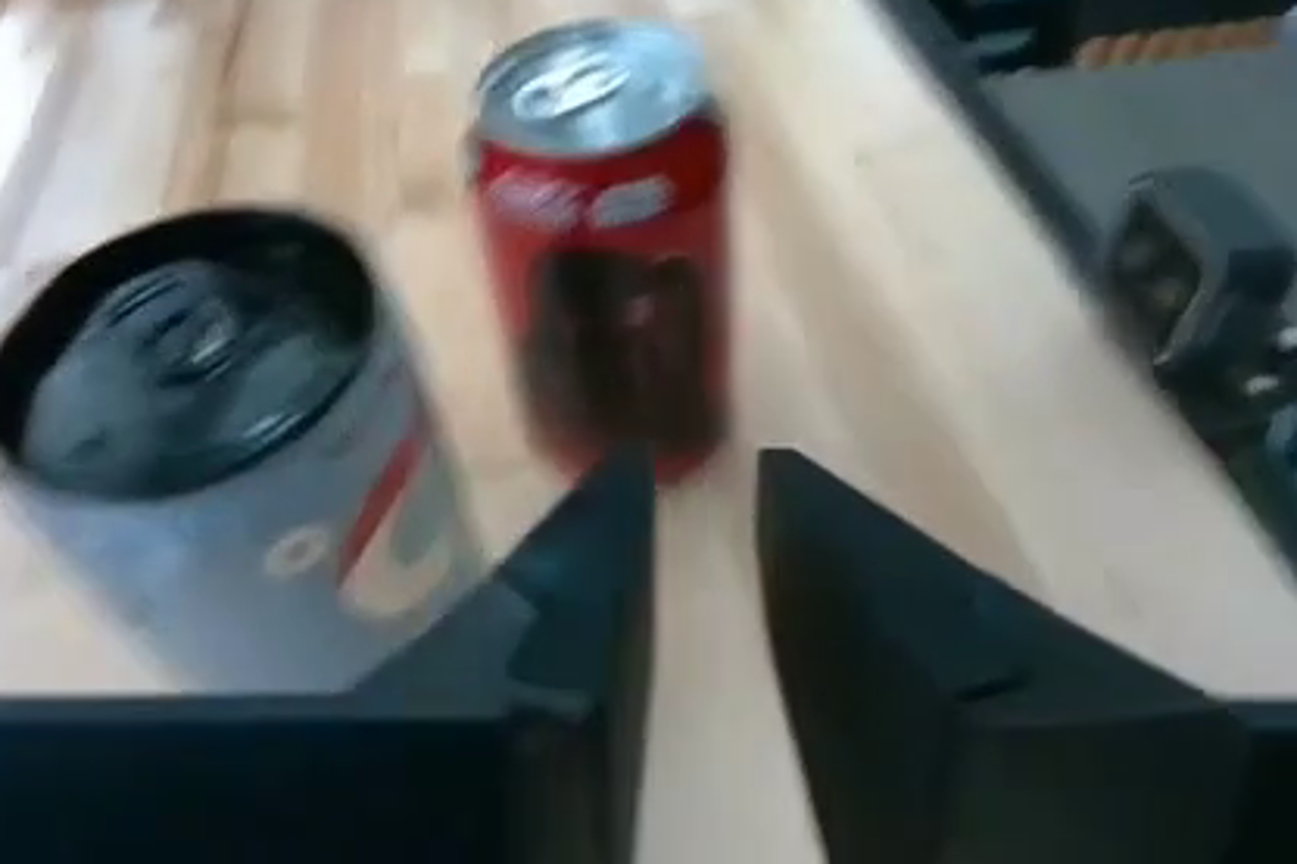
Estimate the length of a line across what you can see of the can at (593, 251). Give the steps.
Physical span ≈ 5.6 cm
Edge pixels: (486, 254), (723, 248)
Span in pixels = √((723 − 486)² + (254 − 248)²) = 237 px
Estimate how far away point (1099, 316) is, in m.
0.33
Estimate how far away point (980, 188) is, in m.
0.39
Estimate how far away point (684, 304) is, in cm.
24.5
